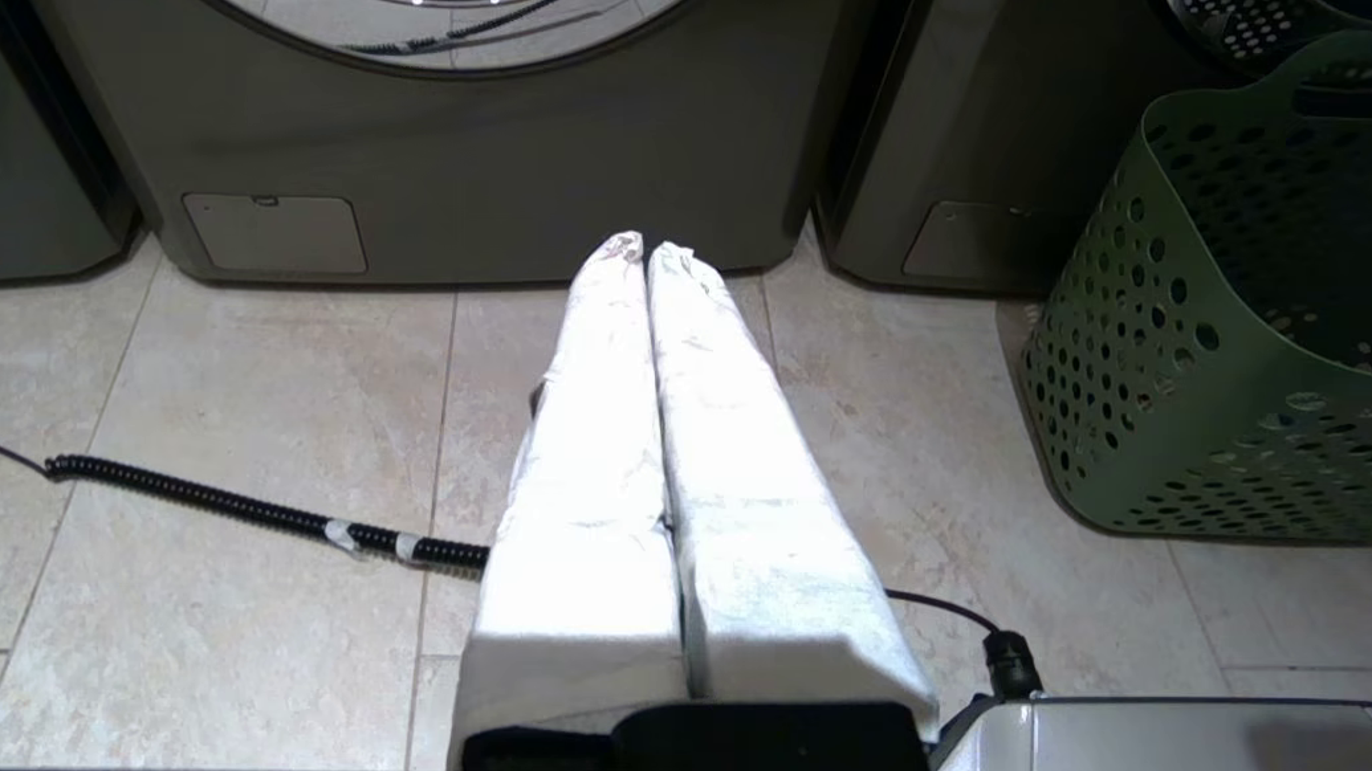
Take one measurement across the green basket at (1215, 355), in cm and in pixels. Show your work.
Actual size ≈ 37.0 cm
Opposite edges: (1215, 92), (1215, 537)
Apparent size = 537 − 92 = 445 px
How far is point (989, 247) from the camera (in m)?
0.86
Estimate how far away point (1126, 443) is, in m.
0.68
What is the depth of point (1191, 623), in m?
0.73
